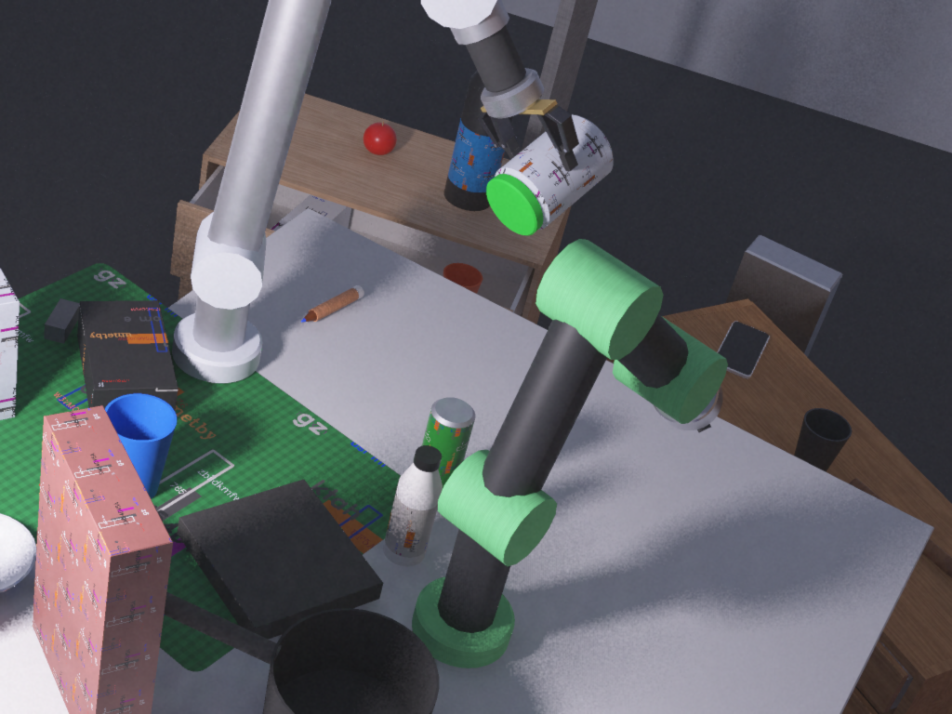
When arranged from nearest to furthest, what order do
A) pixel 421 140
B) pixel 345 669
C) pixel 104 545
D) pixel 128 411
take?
1. pixel 104 545
2. pixel 345 669
3. pixel 128 411
4. pixel 421 140

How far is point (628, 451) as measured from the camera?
2113mm

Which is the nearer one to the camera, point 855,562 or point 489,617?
point 489,617

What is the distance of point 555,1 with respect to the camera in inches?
194.55

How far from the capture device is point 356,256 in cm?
232.4

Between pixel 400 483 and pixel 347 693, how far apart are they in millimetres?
244

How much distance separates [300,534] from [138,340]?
34.6 cm

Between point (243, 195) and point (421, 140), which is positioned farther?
point (421, 140)

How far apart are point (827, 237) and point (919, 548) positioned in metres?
2.38

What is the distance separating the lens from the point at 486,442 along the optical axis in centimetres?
207.0

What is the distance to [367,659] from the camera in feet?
5.64

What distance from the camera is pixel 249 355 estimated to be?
205.0cm

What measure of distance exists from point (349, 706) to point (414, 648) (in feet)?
0.32

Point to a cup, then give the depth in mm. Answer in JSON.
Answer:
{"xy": [148, 428], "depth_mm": 1866}

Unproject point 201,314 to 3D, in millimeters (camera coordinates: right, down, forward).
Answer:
(-342, -53, 2020)

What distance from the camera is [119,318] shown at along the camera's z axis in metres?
2.02

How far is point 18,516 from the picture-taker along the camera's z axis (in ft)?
5.93

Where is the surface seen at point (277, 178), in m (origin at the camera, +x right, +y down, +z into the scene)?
(-0.233, -0.209, 1.904)
